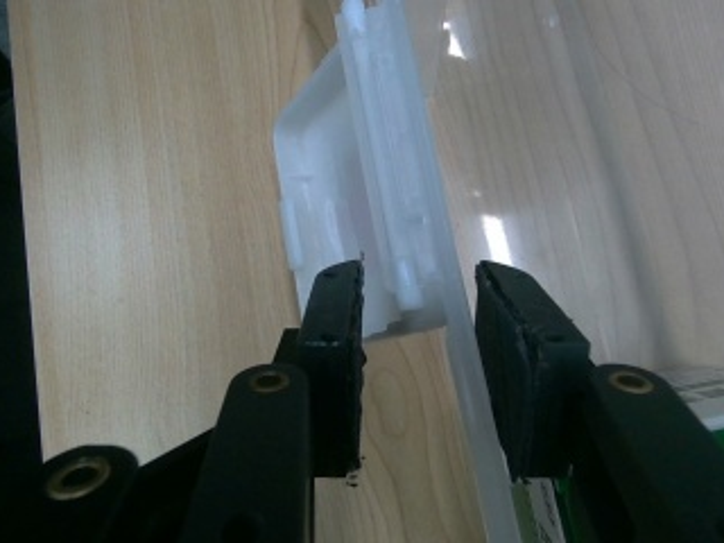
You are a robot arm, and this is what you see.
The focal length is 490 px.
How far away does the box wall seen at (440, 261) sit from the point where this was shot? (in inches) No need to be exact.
about 3 inches

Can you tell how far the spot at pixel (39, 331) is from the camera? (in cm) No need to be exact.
about 19 centimeters

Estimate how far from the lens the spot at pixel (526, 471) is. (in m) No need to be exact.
about 0.07 meters

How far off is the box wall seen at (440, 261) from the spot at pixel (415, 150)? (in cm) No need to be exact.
about 2 centimeters

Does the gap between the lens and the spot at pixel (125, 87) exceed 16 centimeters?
yes

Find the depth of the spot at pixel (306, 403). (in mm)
about 65 millimeters

